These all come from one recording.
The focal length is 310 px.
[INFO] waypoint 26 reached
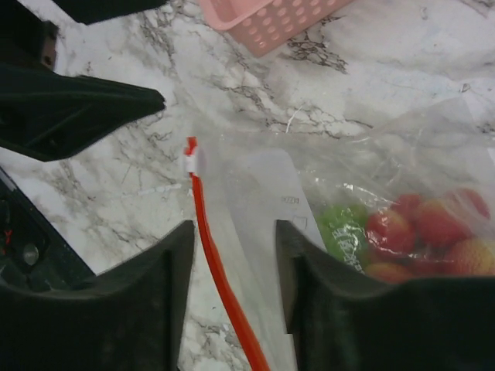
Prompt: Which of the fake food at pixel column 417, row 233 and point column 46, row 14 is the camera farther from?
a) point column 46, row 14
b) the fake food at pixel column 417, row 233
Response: a)

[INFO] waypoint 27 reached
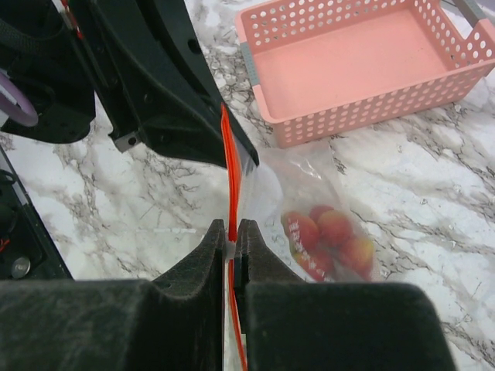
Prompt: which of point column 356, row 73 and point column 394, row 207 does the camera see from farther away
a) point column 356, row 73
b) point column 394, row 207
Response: a)

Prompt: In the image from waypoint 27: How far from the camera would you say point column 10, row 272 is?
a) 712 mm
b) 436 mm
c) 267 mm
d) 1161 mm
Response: b)

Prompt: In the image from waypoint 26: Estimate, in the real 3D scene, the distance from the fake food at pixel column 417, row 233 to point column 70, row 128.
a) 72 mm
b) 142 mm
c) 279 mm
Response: c)

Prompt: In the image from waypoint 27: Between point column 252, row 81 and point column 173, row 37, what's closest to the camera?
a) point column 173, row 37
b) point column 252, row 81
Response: a)

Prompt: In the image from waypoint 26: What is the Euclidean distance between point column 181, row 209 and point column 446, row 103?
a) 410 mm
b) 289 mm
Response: b)

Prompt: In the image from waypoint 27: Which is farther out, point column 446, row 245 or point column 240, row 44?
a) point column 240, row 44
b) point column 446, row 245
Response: a)

